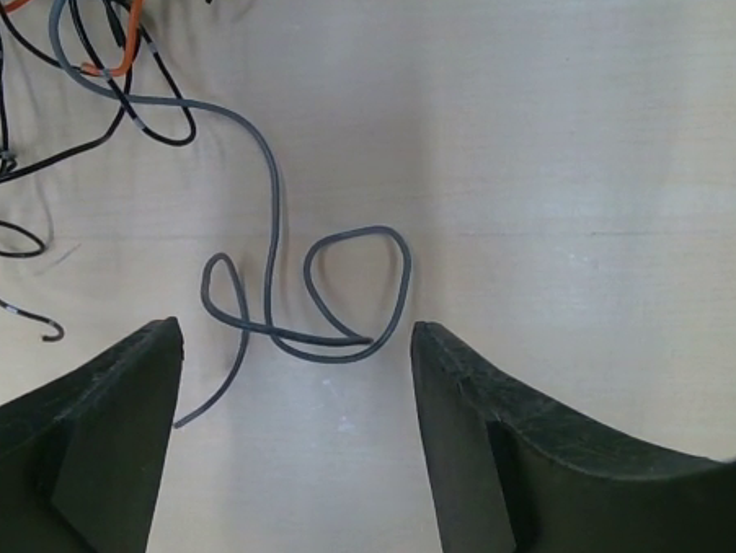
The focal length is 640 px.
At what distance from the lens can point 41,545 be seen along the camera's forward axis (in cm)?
7.5

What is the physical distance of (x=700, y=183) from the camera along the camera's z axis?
0.167 meters

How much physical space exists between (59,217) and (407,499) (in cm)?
13.3

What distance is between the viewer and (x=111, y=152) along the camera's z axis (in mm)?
171

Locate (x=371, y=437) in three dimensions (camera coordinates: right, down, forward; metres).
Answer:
(0.001, 0.048, 0.191)

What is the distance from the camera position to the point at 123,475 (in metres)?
0.106

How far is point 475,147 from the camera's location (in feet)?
0.547

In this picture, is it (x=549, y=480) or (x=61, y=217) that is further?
(x=61, y=217)

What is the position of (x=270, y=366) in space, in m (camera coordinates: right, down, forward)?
(-0.029, 0.026, 0.186)

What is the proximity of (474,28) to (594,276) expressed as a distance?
72mm

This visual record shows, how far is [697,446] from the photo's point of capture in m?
0.186

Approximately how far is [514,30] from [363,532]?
15.1cm

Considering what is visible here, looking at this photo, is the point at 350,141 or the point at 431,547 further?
the point at 431,547

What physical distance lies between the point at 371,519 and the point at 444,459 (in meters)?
0.092

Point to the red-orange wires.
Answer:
(136, 0)

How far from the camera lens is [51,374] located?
0.627ft

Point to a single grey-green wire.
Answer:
[273,230]

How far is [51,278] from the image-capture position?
0.182 m

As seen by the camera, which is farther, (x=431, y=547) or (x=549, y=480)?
(x=431, y=547)
